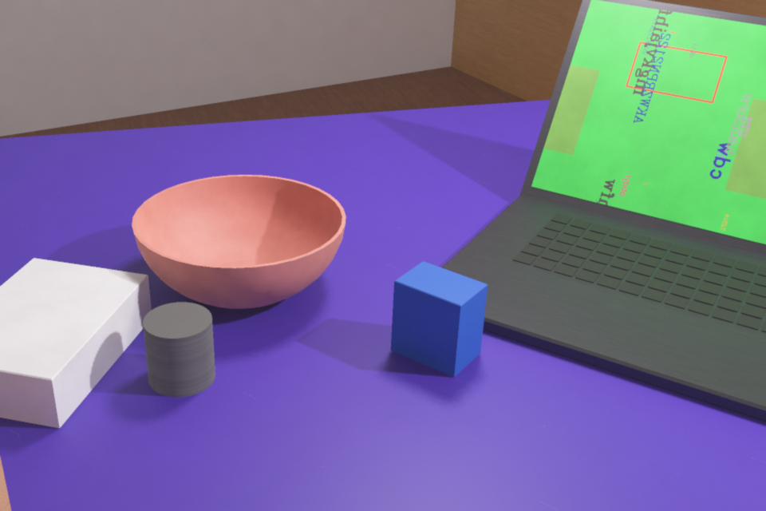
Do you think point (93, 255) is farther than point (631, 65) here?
No

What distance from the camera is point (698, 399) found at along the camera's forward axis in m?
0.654

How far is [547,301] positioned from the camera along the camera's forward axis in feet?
2.444

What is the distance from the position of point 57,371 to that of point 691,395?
43.4 centimetres

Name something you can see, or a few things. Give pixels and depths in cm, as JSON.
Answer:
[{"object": "block", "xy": [438, 318], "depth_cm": 65.5}, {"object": "bowl", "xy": [239, 238], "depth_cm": 81.6}]

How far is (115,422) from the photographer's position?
60.8 cm

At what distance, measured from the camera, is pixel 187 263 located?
67.3 centimetres

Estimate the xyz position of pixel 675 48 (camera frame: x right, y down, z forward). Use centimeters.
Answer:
(28.5, -20.2, 89.6)

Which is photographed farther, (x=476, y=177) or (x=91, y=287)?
(x=476, y=177)

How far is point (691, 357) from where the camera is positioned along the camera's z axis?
0.681m

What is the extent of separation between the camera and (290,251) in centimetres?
80.3

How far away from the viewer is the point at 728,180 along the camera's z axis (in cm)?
85.5

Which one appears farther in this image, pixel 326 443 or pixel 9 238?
pixel 9 238

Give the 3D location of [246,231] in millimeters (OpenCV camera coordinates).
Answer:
(-121, -21, 819)

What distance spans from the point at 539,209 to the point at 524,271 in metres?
0.129

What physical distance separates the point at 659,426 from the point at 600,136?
0.368 m

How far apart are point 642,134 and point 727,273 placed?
171 mm

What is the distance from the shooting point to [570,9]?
3459mm
